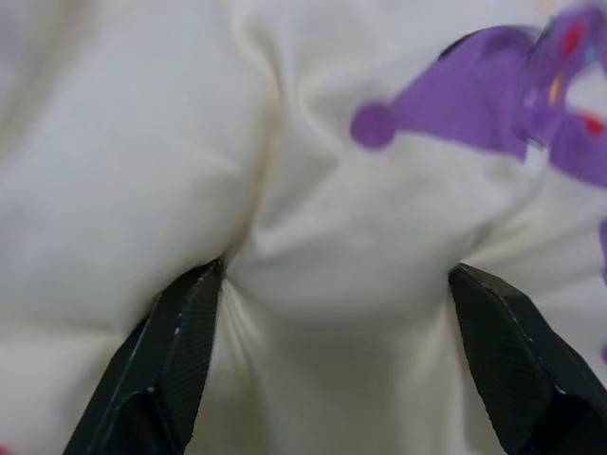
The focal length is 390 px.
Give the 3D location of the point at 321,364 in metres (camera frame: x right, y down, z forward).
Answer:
(0.005, 0.036, 0.099)

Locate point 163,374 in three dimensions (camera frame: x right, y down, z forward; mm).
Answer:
(-24, 26, 67)

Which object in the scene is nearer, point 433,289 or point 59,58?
point 59,58

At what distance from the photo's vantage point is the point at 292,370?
99mm

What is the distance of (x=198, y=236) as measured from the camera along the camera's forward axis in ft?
0.279

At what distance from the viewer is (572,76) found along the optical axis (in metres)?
0.100

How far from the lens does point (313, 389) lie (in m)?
0.100

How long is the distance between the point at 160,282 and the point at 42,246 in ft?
0.077

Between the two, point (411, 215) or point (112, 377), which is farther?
point (411, 215)

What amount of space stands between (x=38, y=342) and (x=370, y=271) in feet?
0.240

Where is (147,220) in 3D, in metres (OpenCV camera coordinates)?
(-0.032, -0.001, 0.079)

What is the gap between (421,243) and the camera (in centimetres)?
9.2

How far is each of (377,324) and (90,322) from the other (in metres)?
0.065

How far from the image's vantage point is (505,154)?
0.314 feet

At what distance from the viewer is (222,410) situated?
97mm

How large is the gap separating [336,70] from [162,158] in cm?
4.3

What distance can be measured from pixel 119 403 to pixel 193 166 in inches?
1.78

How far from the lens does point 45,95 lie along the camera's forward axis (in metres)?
0.077

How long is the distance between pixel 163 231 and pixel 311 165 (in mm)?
35

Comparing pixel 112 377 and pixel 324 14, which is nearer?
pixel 112 377

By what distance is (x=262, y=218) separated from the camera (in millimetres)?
92
